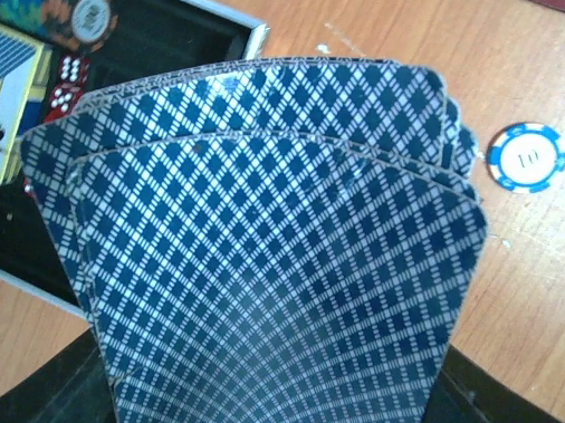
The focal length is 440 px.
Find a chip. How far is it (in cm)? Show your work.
Position in the image: (525, 159)
Endpoints: (502, 185), (552, 128)
Apparent span = √((552 - 502)² + (185 - 128)²) = 76 px
Real span ≈ 4.0 cm
Distance = focal length · real span / apparent span = 440 · 4.0 / 76 = 23.2 cm
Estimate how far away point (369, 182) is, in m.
0.061
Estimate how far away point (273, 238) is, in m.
0.064
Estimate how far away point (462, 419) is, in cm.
5.7
